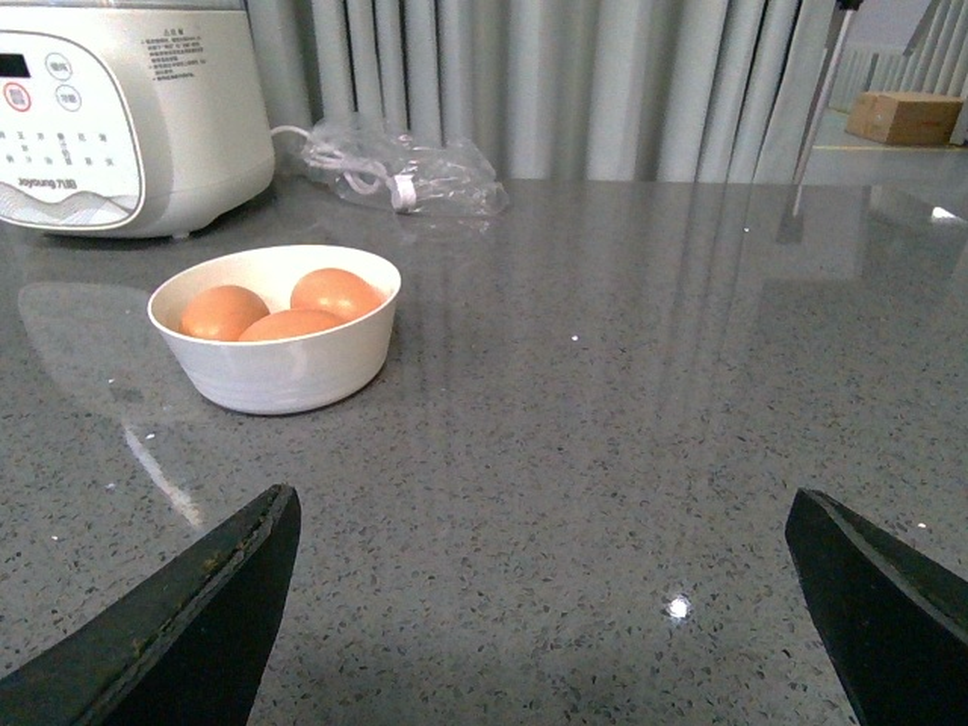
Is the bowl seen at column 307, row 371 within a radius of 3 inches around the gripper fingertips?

No

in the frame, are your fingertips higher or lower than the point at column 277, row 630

Higher

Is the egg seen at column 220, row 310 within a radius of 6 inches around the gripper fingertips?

No

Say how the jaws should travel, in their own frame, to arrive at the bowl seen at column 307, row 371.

Left: 3.4 inches, down: 2.5 inches, forward: 6.0 inches

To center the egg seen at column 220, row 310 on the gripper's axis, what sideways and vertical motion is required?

Left: 5.3 inches, down: 2.0 inches

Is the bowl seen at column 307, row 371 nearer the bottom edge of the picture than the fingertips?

No

